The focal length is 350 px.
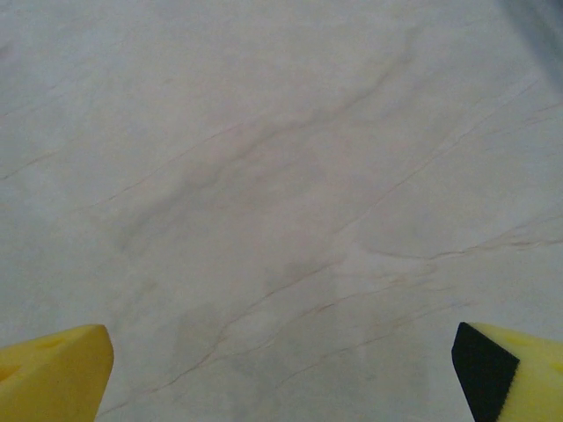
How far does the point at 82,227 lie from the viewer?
0.155 meters

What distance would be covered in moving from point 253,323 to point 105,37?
6.32 inches

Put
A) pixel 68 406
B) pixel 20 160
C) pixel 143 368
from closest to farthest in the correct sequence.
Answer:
pixel 68 406 < pixel 143 368 < pixel 20 160

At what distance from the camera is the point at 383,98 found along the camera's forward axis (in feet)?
0.525

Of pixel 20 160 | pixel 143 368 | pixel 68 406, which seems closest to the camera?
pixel 68 406

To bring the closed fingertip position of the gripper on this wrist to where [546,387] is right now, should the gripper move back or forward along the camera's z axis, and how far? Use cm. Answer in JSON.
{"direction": "back", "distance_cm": 3.0}

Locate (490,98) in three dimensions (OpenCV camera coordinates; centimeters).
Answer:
(9.8, -5.2, 15.7)

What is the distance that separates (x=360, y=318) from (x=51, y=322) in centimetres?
13.0

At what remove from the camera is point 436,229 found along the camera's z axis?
0.146 metres

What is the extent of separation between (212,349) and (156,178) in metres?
0.079

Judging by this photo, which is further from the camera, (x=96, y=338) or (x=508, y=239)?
(x=508, y=239)

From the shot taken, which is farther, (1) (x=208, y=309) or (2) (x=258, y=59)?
(2) (x=258, y=59)

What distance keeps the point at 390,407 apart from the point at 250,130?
129mm

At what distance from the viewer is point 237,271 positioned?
0.481 feet

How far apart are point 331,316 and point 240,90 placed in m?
0.111

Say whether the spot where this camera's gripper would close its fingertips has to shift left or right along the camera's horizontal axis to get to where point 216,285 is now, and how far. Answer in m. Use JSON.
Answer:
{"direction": "left", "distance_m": 0.027}

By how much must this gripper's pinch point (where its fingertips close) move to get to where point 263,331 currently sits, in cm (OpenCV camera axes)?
(-0.7, 1.3, 4.8)

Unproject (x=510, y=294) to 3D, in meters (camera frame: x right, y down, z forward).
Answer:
(0.094, 0.033, 0.138)

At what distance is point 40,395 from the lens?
2.67 inches

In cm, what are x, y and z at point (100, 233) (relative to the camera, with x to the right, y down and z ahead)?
(-7.9, 0.9, 15.4)

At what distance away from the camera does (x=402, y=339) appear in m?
0.137

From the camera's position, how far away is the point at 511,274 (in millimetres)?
140

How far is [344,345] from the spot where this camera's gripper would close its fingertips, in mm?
55

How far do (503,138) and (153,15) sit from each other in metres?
0.180

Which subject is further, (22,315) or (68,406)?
(22,315)

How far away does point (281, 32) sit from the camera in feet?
0.560

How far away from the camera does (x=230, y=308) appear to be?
0.144 meters
